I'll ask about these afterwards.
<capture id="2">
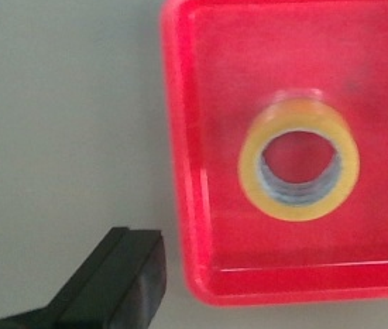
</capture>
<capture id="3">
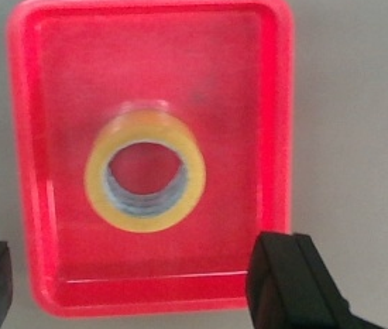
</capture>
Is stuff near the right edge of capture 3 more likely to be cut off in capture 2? Yes
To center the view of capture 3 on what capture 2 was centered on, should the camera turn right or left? Left
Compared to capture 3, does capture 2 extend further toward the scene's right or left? Left
